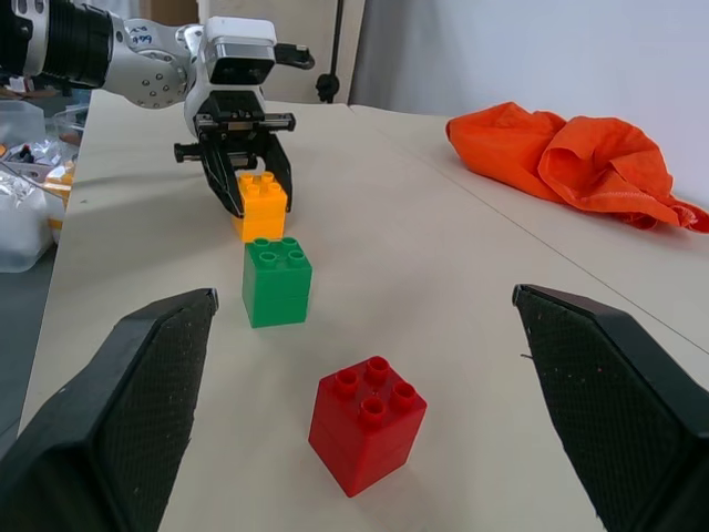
(1) Say which is more distant from the camera: the point at x=150, y=319 or the point at x=294, y=303.
Solution: The point at x=294, y=303.
(2) Depth estimate for the point at x=285, y=446, please. Use cm.
Solution: 18.4cm.
(3) Estimate, in the real 3D scene, the distance from the point at x=294, y=303 to the point at x=123, y=295. Use cm.
Solution: 10.0cm.
(4) Give me the depth of the point at x=702, y=226. Use cm.
Solution: 46.6cm.
(5) How far is the point at x=285, y=446 away from the point at x=85, y=389 in cm?
Solution: 13.7cm.
(6) Let me know the depth of the point at x=123, y=295. Use cm.
Solution: 25.0cm.
(7) how much deeper in the frame is the point at x=65, y=62 than the point at x=85, y=389
Use cm.
Solution: 23.5cm.
